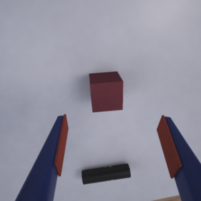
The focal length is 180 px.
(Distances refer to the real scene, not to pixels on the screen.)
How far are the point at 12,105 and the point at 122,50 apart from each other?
0.436ft

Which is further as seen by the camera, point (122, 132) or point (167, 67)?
point (122, 132)

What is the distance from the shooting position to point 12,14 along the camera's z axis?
153mm

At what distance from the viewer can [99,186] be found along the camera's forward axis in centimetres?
26.6

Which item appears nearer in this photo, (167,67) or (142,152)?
(167,67)

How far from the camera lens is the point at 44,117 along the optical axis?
0.203 metres

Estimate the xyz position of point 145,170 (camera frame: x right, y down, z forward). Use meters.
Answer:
(0.065, 0.102, 0.259)

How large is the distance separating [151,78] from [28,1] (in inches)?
5.50

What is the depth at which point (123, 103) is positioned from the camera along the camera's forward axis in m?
0.205

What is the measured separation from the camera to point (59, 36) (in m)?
0.165

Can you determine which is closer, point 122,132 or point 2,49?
point 2,49

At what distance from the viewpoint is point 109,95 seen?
16.5 cm

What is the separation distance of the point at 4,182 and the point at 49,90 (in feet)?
0.523

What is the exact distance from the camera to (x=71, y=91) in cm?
19.1

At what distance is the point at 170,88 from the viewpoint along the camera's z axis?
0.202 metres

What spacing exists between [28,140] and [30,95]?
6.3 centimetres

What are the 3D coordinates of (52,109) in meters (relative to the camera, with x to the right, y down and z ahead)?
(-0.055, 0.010, 0.199)
